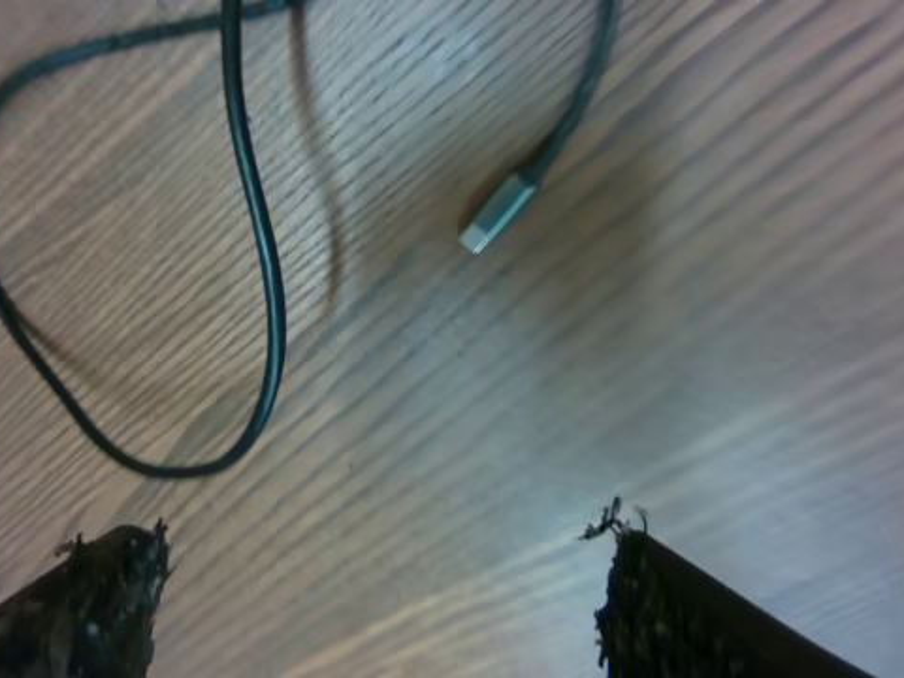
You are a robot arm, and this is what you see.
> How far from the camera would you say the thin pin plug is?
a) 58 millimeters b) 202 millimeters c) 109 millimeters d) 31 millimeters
b)
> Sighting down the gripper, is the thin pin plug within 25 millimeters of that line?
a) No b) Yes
a)
